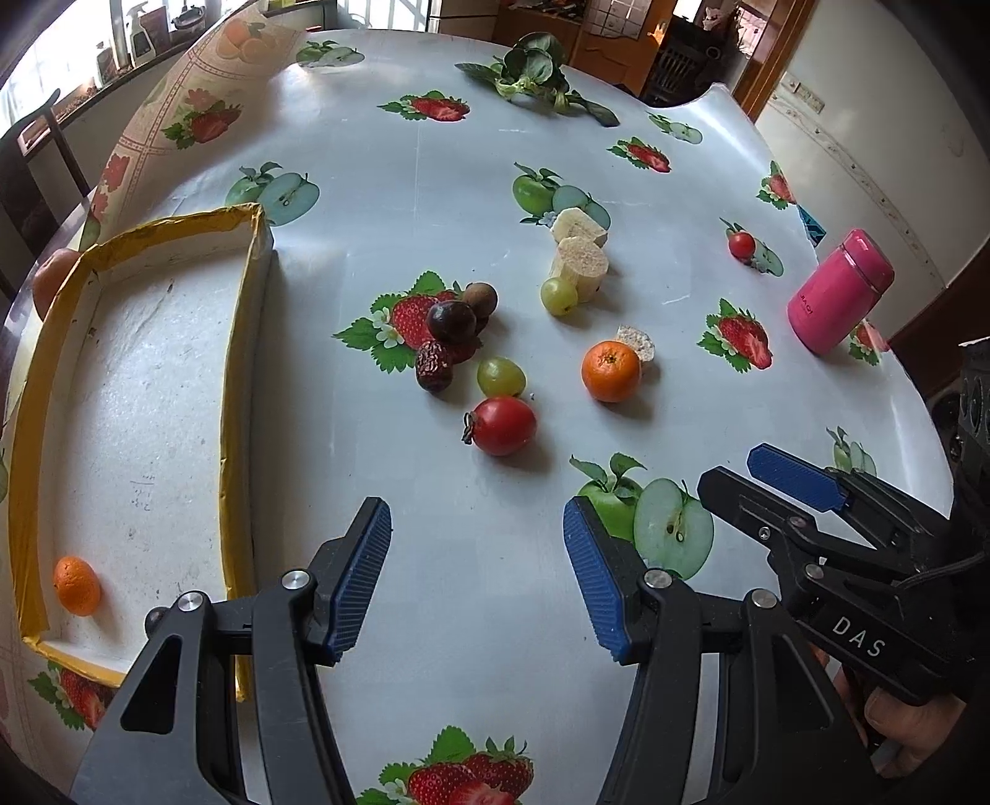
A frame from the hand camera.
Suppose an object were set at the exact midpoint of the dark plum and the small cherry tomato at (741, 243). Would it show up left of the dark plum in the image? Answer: no
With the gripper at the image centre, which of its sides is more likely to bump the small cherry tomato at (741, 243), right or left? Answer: right
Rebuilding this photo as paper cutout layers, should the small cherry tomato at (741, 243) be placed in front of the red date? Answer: no
